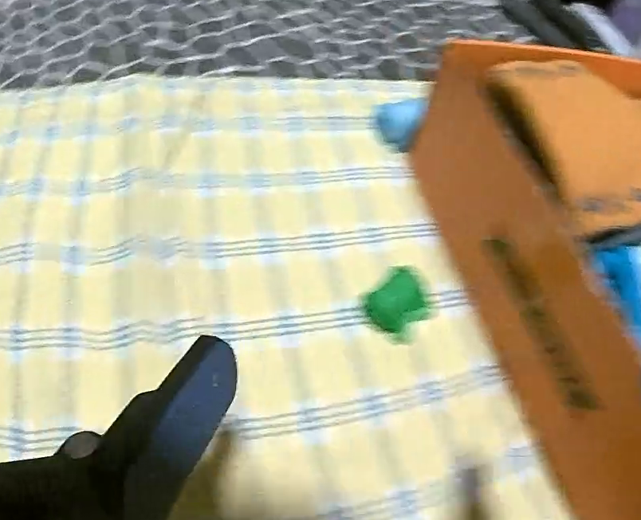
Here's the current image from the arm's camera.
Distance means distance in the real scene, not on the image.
### distance the spot at (560, 224) and the spot at (311, 229)
13.4 cm

### Which has the lower depth value, the spot at (286, 502) or the spot at (311, 229)?
the spot at (286, 502)

### Which is the far one, the spot at (118, 135) or the spot at (627, 116)?
the spot at (118, 135)

### i need the depth for the spot at (180, 383)
9.6 cm

